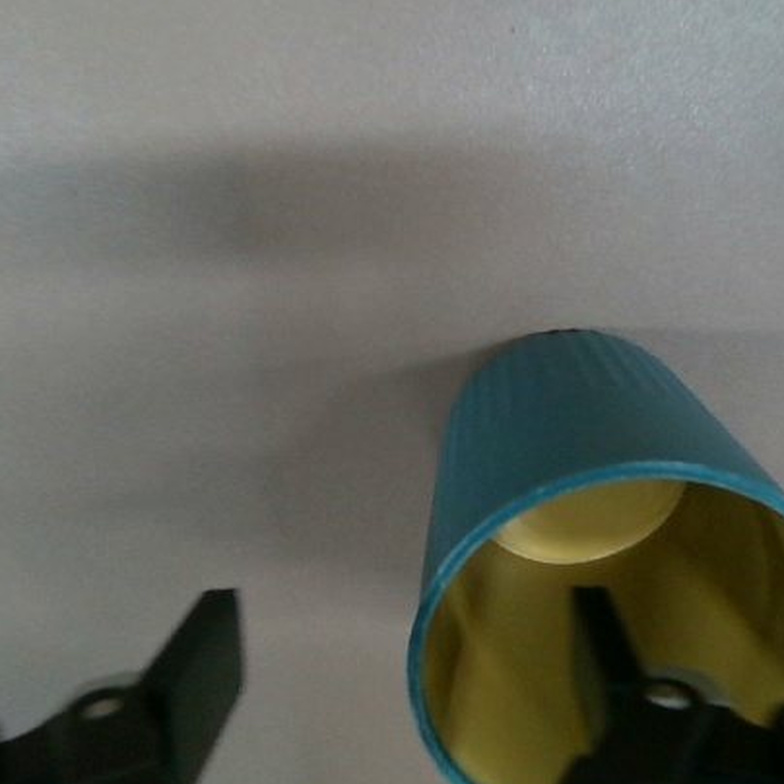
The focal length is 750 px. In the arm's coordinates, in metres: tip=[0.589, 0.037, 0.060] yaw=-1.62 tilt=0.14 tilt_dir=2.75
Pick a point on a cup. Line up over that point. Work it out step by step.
Cup: pixel (635, 524)
Going straight down, the gripper lands at: (425, 495)
Error right in the picture ≈ 0.062 m
Error up in the picture ≈ -0.009 m
Picture right, in the arm's axes = (cos(yaw), sin(yaw)) = (cos(-1.62), sin(-1.62)) = (-0.049, -0.999)
Picture up, in the arm's axes = (-sin(yaw), cos(yaw)) = (0.999, -0.049)
Move = error right * picture right + error up * picture up = 0.062 * (-0.049, -0.999) + (-0.009) * (0.999, -0.049) = (-0.012, -0.061) m
New position = tip + move = (0.589, 0.037) + (-0.012, -0.061) = (0.577, -0.024) m
Length of the move = sqrt((-0.012)^2 + (-0.061)^2) = 0.062 m
Lined up before moving (within 0.02 m)? 0.062 >= 0.02, so no
